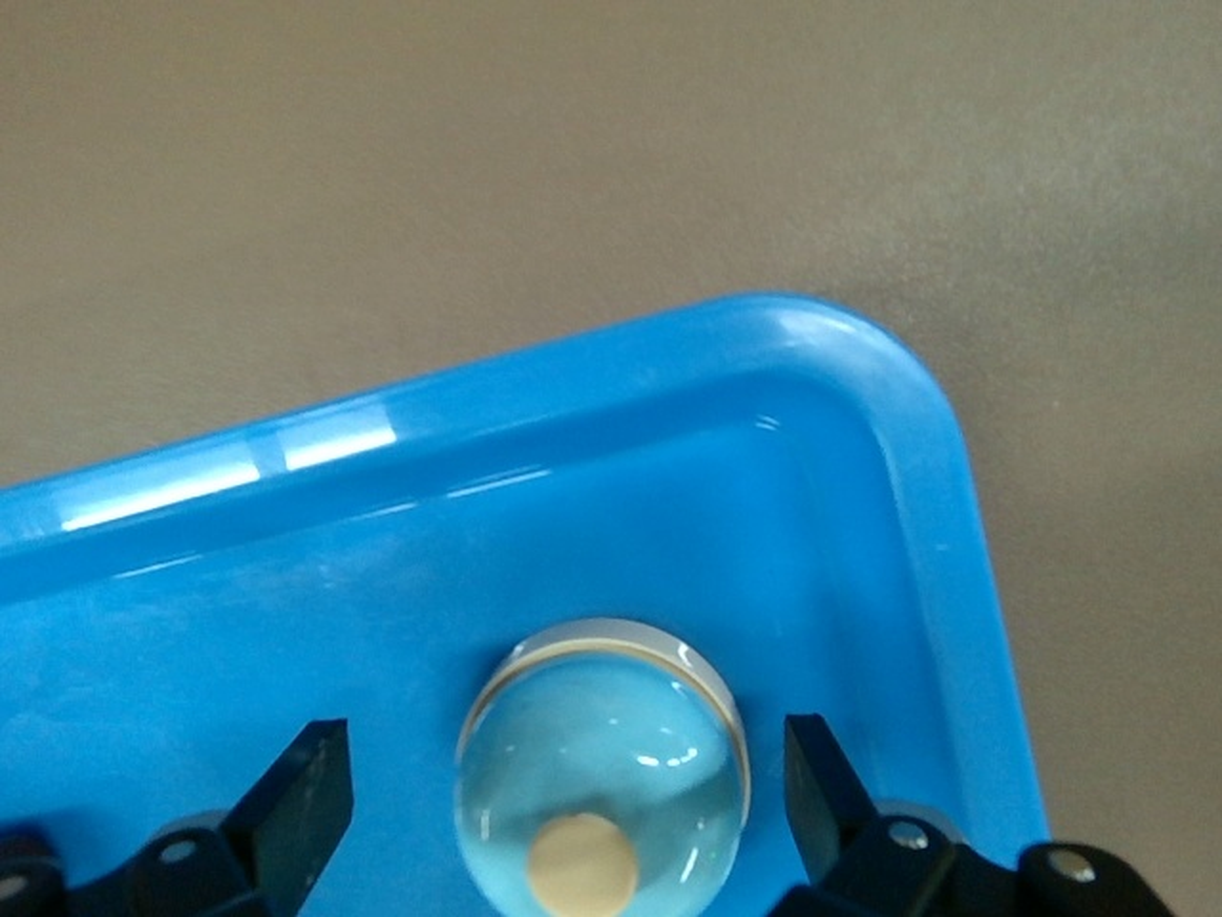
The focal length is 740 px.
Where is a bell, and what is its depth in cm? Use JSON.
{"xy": [602, 767], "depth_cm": 13.6}
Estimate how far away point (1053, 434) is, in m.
0.160
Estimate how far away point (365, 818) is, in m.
0.180
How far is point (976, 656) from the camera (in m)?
0.134
